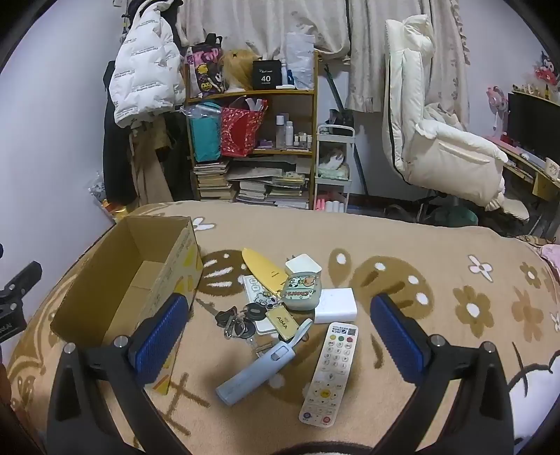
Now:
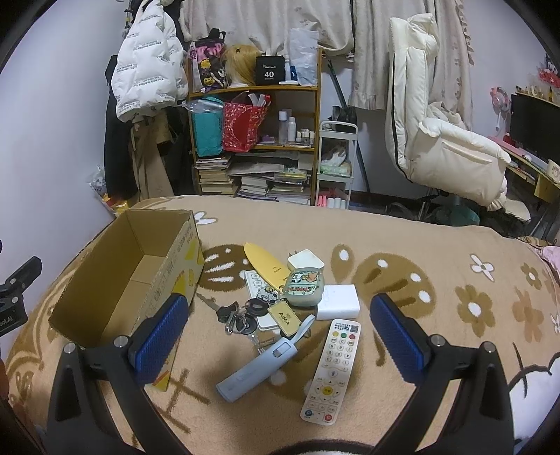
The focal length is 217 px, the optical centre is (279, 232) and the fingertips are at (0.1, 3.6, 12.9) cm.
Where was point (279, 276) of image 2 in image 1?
[277, 281]
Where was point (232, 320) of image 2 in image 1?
[231, 324]
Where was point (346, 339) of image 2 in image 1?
[343, 342]
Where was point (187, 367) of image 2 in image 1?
[186, 371]
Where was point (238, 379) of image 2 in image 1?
[237, 383]
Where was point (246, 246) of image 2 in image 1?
[244, 251]
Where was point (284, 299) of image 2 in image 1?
[282, 304]
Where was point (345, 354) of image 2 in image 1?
[343, 357]
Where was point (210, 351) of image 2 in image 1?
[209, 356]
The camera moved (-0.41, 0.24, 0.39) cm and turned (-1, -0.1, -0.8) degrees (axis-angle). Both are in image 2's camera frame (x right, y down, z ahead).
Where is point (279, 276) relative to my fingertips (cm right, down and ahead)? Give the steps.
Same point in image 1: (277, 281)
Lens distortion: small
Without the rotation = (277, 281) rotated by (1, 0.1, 0.8) degrees = (277, 277)
Parallax in x = 277 - 279 = -2 px, too small to triangulate
Depth by eye: about 34.1 cm
Right of the camera: about 0.0 cm
Down from the camera: about 7.1 cm
Offset = (right, down, depth) - fingertips = (0.0, 7.1, 34.1) - (0.1, 3.6, 12.9) = (-0.1, 3.5, 21.2) cm
Is that point where the fingertips would close? no
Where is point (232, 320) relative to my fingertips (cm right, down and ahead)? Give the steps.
Same point in image 1: (231, 324)
Lens distortion: small
Without the rotation = (231, 324) rotated by (1, 0.1, 0.8) degrees = (230, 319)
Parallax in x = 230 - 232 = -2 px, too small to triangulate
Depth by eye: about 28.5 cm
Right of the camera: about -6.7 cm
Down from the camera: about 12.5 cm
Offset = (right, down, depth) - fingertips = (-6.7, 12.5, 28.5) - (0.1, 3.6, 12.9) = (-6.8, 8.9, 15.6) cm
Is that point where the fingertips would close? no
